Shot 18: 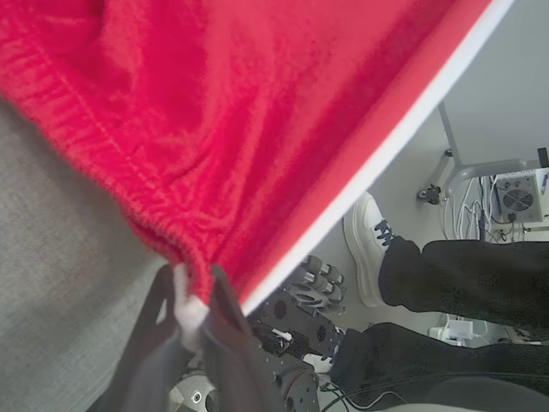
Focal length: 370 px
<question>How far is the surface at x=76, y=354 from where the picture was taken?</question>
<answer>Estimated at 11.6 cm.</answer>
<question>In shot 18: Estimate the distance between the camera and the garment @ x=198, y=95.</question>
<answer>Maybe 12.0 cm.</answer>
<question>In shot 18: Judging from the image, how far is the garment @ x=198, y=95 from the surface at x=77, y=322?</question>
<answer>Close to 8.7 cm.</answer>
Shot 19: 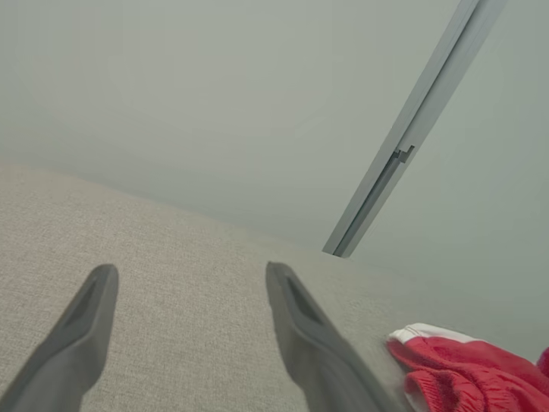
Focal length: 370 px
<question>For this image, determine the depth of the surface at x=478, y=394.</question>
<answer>The camera is 26.2 cm from the surface at x=478, y=394.</answer>
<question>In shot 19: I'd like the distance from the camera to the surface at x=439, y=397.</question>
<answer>Roughly 26.0 cm.</answer>
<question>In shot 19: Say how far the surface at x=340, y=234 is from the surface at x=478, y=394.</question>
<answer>57.2 cm or so.</answer>
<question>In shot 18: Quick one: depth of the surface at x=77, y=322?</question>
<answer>Its depth is about 11.6 cm.</answer>
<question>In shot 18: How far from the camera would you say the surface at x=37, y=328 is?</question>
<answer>The surface at x=37, y=328 sits about 10.4 cm away.</answer>
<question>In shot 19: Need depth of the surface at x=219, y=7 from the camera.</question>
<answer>Looks like 61.4 cm.</answer>
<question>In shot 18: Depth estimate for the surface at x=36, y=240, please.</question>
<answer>I'd say 10.5 cm.</answer>
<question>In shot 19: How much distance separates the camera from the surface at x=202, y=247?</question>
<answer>That's 37.1 cm.</answer>
